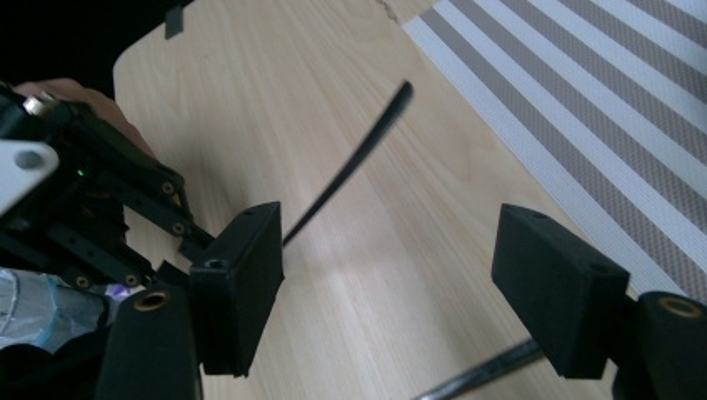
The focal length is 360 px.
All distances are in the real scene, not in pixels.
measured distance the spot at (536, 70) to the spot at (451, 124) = 5.7cm
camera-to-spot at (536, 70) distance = 21.0cm
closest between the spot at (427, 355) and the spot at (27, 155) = the spot at (27, 155)
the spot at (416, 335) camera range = 17.8cm
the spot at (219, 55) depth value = 33.3cm
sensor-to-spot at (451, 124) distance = 21.7cm
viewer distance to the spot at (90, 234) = 18.5cm
